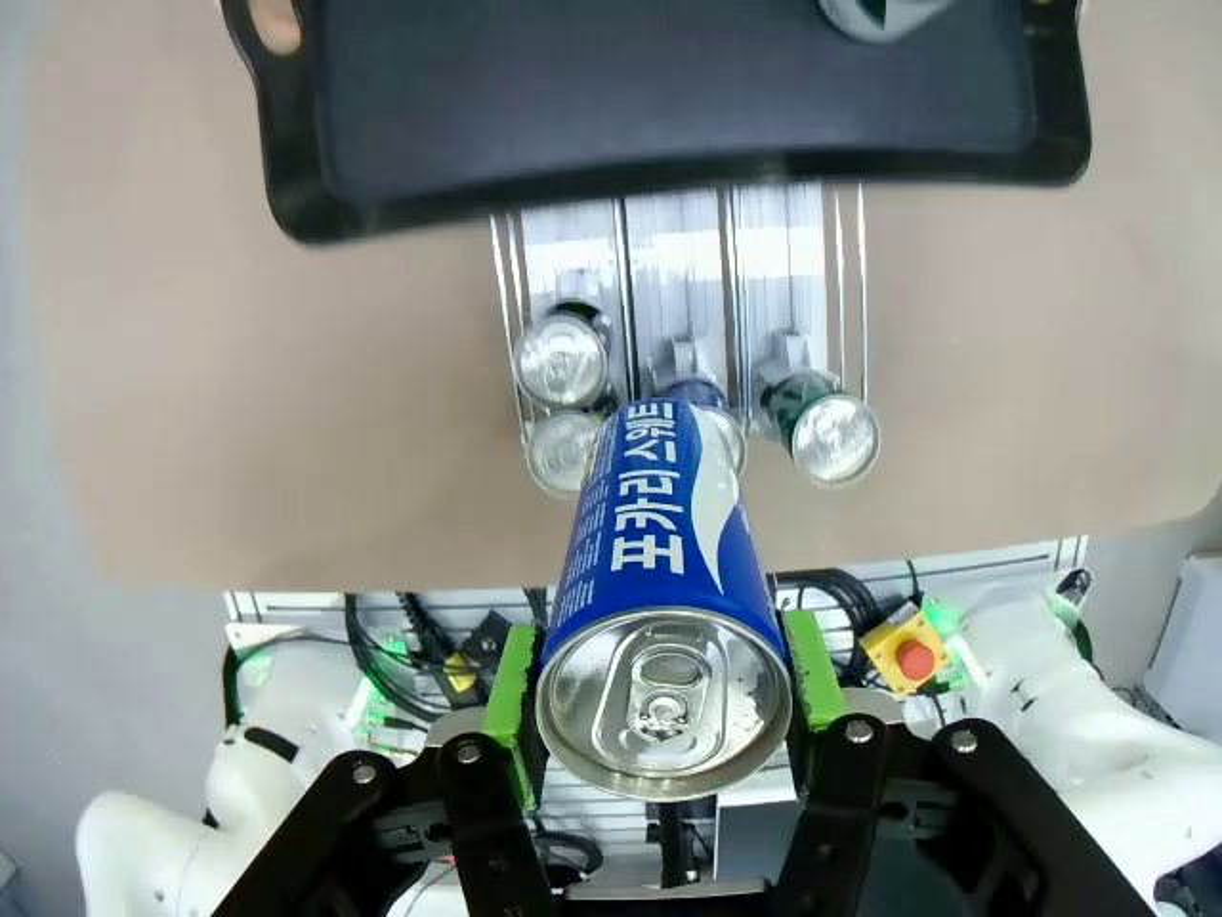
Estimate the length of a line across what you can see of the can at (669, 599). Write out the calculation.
Actual size ≈ 4.2 cm
Edge pixels: (556, 599), (770, 599)
Size in pixels = 770 − 556 = 214 px
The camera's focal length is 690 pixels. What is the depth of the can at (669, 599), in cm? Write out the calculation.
Depth = focal length × actual size ÷ size in pixels = 690 × 4.2 ÷ 214 = 13.5 cm
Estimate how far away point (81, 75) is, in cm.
42.2
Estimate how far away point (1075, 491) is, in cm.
52.6
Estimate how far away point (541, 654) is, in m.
0.14
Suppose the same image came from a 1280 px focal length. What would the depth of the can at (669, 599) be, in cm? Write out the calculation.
Depth = focal length × actual size ÷ size in pixels = 1280 × 4.2 ÷ 214 = 25.1 cm
